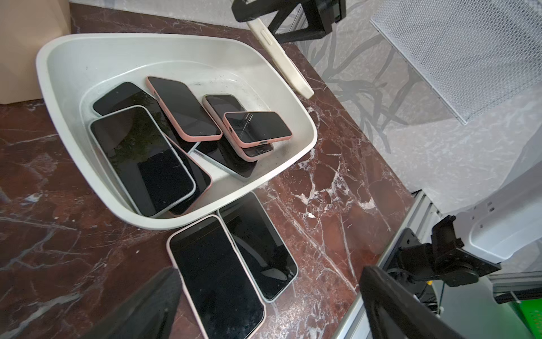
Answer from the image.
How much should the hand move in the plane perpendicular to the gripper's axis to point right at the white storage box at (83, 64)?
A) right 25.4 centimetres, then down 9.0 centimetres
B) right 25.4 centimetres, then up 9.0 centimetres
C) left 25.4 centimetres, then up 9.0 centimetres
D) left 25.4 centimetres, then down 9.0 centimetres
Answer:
C
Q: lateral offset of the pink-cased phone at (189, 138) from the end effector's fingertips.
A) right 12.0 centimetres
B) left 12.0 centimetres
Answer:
B
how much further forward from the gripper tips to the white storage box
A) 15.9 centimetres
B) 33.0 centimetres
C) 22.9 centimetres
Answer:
C
